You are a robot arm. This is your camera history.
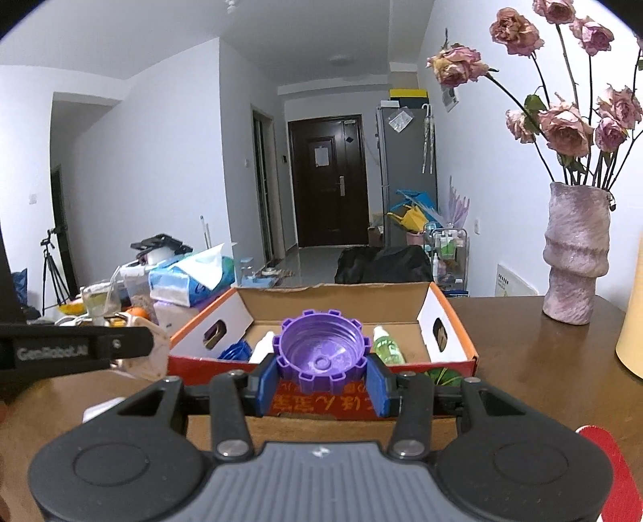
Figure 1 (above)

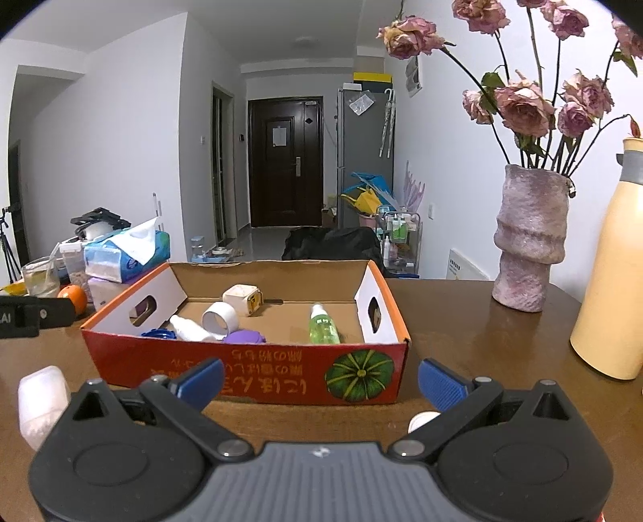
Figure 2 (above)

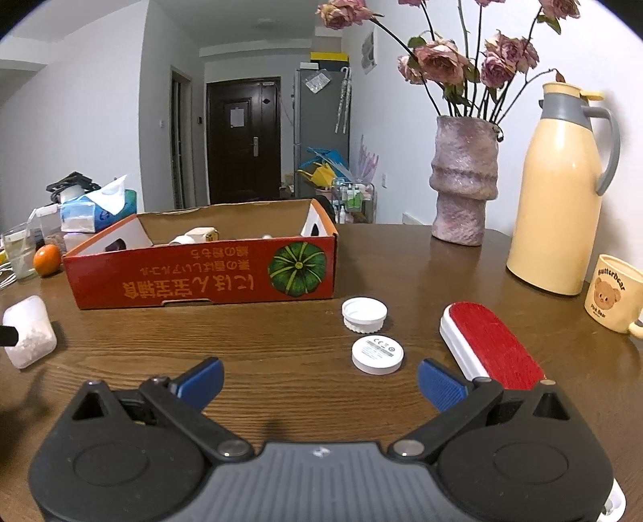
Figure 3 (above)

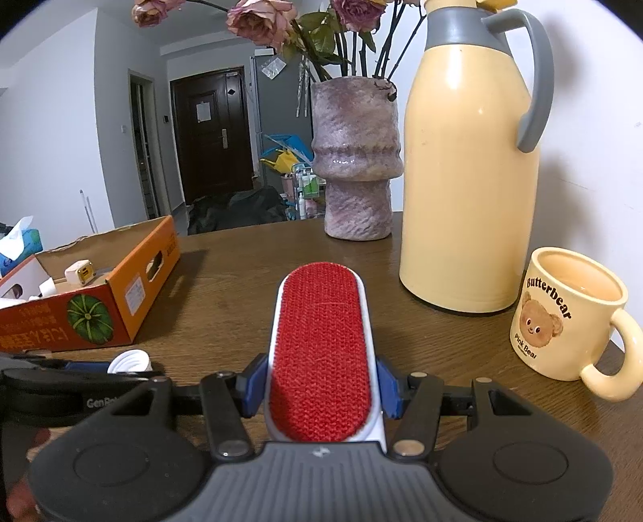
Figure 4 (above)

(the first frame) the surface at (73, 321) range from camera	0.5 metres
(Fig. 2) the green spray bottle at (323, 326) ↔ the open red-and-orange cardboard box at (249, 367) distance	0.1 metres
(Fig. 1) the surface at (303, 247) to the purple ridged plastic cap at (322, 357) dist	4.8 metres
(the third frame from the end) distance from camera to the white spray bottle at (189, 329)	0.3 metres
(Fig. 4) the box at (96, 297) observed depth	0.2 metres
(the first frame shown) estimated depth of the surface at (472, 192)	1.7 metres
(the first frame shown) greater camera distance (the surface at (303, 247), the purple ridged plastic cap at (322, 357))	The surface at (303, 247)
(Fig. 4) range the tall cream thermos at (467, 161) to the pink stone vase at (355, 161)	0.2 metres
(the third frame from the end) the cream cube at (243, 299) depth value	0.4 metres
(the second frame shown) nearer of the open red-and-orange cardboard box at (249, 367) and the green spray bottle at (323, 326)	The open red-and-orange cardboard box
